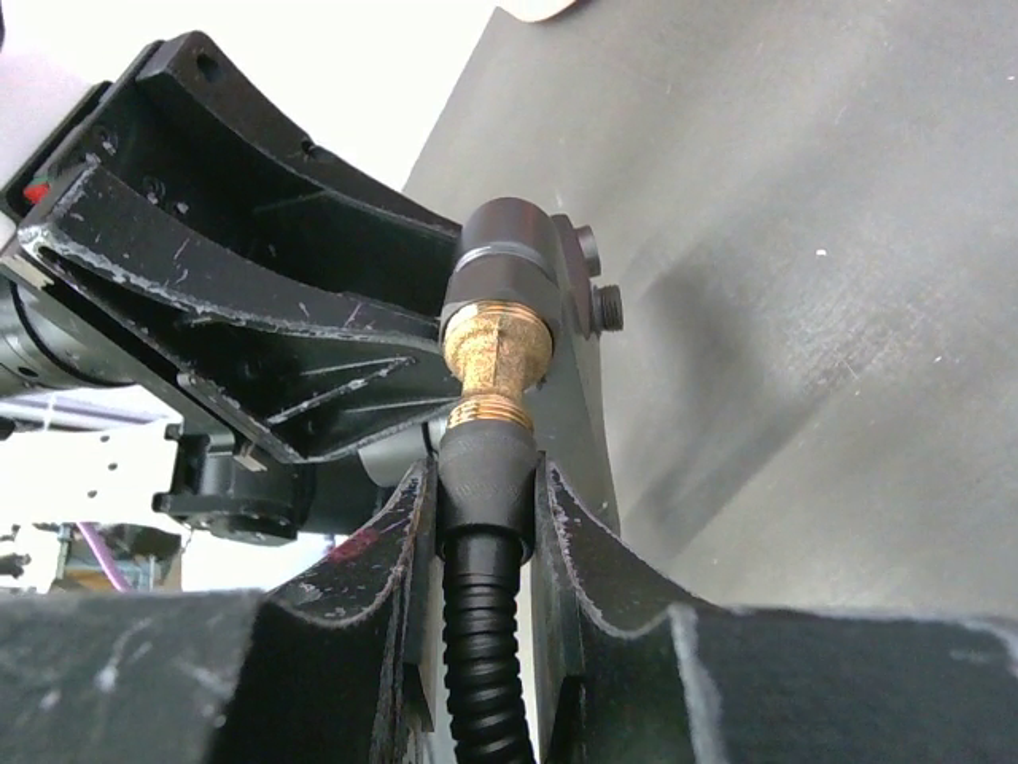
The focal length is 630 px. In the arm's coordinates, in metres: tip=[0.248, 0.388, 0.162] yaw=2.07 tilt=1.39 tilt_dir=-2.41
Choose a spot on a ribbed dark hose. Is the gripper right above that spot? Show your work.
Ribbed dark hose: pixel (482, 561)
Going straight down, the gripper lands at: (794, 539)
Gap right in the image ≈ 0.019 m (as if seen from straight overhead; perspective puts the point's pixel left of the landing spot)
Gap up in the image ≈ -0.024 m
Image right, in the arm's axes = (cos(yaw), sin(yaw)) = (cos(2.07), sin(2.07)) = (-0.479, 0.878)
Image up, in the arm's axes = (-sin(yaw), cos(yaw)) = (-0.878, -0.479)
Move = gap right × image right + gap up × image up = 0.019 × (-0.479, 0.878) + (-0.024) × (-0.878, -0.479) = (0.012, 0.028) m
Target = tip + move = (0.248, 0.388) + (0.012, 0.028) = (0.260, 0.416) m
Length of the move = √(0.012² + 0.028²) = 0.030 m
Lined up (within 0.02 m)? 0.030 ≥ 0.02, so no
